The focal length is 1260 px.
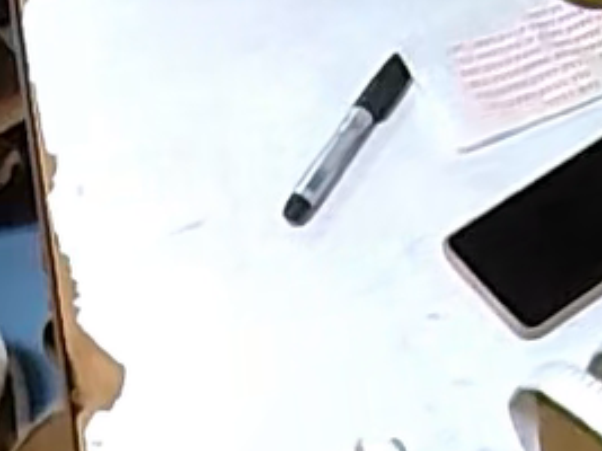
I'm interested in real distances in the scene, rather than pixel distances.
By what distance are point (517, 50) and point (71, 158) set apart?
0.291 meters

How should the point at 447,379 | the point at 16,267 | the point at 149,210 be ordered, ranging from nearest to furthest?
the point at 447,379 → the point at 149,210 → the point at 16,267

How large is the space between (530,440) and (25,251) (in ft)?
3.602

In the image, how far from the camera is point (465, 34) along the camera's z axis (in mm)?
815

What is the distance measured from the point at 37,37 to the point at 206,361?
279 mm

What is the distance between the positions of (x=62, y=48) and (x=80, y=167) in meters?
0.113

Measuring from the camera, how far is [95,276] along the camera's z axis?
71.4 cm

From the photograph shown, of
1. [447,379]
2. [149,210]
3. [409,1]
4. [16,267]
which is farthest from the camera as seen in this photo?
[16,267]

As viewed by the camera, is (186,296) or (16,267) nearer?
(186,296)

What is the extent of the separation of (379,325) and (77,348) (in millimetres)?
164

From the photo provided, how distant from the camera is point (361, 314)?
27.26 inches

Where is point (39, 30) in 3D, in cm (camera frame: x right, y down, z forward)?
(-17.5, -13.1, 84.6)

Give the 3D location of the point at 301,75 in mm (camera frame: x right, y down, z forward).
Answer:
(0, -95, 800)

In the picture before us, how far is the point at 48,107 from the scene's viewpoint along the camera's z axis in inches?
31.44

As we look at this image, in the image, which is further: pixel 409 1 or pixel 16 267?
pixel 16 267

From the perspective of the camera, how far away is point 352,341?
687 mm

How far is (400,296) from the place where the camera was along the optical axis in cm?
69.6

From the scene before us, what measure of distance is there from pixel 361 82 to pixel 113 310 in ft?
0.687

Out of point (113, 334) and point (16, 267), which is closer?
point (113, 334)

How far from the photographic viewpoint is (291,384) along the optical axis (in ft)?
2.242

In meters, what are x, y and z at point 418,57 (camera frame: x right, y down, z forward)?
(0.074, -0.107, 0.795)

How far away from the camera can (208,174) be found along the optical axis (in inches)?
29.75

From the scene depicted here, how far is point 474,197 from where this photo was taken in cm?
72.4
